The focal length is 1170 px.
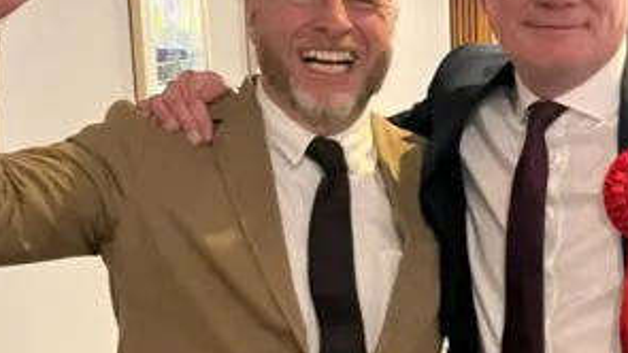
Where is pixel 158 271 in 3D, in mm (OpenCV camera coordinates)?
(-202, 124, 1558)

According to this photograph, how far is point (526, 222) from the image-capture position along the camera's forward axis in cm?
156

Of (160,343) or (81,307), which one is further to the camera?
(81,307)

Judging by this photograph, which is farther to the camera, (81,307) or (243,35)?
(243,35)

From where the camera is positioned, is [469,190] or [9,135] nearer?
[469,190]

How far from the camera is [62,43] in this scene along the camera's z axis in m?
3.41

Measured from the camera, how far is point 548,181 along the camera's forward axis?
5.16ft

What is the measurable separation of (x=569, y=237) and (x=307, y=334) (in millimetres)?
375

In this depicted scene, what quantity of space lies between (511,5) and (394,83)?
7.94 m

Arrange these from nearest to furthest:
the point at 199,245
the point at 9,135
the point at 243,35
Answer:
the point at 199,245 < the point at 9,135 < the point at 243,35

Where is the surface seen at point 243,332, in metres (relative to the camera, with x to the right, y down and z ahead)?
(-0.09, 0.20, 1.53)

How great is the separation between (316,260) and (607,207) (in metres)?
0.39

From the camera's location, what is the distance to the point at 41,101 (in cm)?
325

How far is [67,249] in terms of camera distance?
1.58 metres

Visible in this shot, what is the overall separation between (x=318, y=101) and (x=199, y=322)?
35cm

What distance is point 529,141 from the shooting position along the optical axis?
161 cm

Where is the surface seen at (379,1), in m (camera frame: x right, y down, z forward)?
(0.10, -0.26, 1.73)

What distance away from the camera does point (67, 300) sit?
345 cm

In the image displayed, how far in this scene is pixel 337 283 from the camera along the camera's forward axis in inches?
61.6

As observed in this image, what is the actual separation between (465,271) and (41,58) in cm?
191

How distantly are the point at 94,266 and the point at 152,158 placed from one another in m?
2.11

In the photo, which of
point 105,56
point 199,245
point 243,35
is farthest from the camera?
point 243,35

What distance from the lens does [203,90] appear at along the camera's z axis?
1708mm
